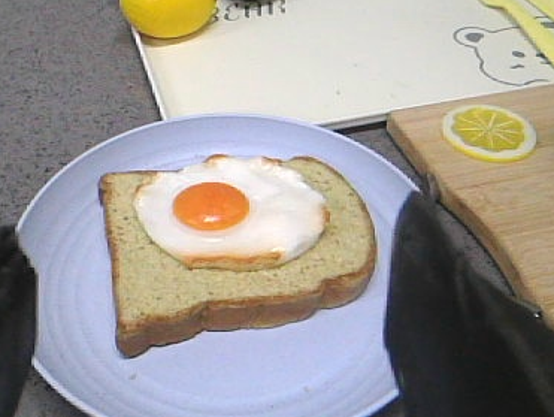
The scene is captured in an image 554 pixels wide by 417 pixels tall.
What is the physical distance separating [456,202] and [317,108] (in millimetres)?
132

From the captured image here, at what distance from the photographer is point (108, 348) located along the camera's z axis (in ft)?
1.160

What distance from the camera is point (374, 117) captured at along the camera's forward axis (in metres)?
0.501

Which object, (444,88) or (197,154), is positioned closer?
(197,154)

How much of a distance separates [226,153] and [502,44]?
0.273 meters

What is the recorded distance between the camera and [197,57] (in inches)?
22.41

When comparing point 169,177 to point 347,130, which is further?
point 347,130

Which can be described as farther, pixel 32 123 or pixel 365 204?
pixel 32 123

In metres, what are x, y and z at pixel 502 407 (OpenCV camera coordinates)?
(0.025, 0.022, 0.087)

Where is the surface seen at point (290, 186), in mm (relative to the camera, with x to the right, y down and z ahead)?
(7, -12, 407)

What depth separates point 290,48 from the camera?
58.3 centimetres

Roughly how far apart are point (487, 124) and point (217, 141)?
0.572 feet

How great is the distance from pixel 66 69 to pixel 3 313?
49.4 centimetres

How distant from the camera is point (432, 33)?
0.606 m

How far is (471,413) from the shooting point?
9.3 cm

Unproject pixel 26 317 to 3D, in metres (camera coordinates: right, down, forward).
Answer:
(-0.036, 0.016, 0.106)

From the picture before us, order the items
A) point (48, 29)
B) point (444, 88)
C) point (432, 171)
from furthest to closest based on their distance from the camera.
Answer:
point (48, 29) > point (444, 88) > point (432, 171)

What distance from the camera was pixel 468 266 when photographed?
9.7cm

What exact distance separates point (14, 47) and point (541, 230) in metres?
0.421

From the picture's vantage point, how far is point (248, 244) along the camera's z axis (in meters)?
0.373

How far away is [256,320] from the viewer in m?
0.368

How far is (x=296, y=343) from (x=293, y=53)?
283mm

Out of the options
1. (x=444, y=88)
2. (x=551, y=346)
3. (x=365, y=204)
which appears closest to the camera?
(x=551, y=346)
